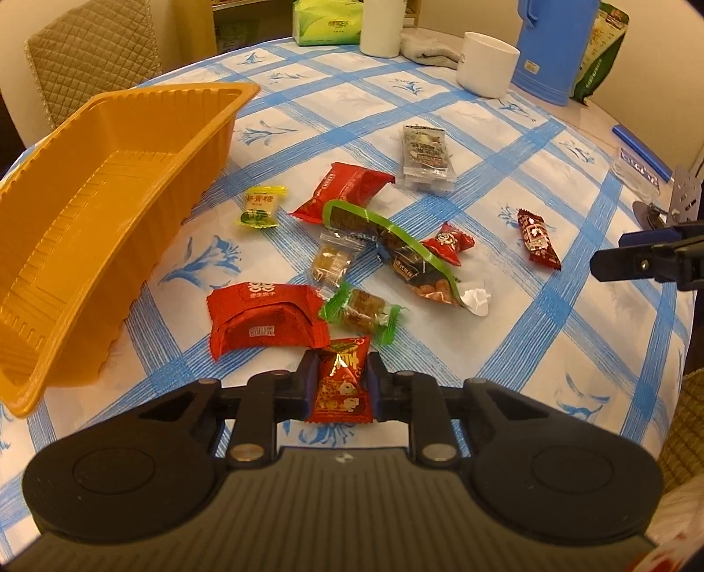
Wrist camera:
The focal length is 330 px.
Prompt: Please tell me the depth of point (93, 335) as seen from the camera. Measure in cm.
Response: Approximately 13.7 centimeters.

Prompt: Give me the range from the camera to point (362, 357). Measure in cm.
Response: Approximately 14.9 centimeters.

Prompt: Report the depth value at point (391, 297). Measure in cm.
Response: Approximately 19.8 centimeters.

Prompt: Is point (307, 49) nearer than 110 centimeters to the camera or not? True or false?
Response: True.

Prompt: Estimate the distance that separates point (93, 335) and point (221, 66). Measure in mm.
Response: Approximately 464 millimeters.

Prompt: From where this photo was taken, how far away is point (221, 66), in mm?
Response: Approximately 415 millimeters.

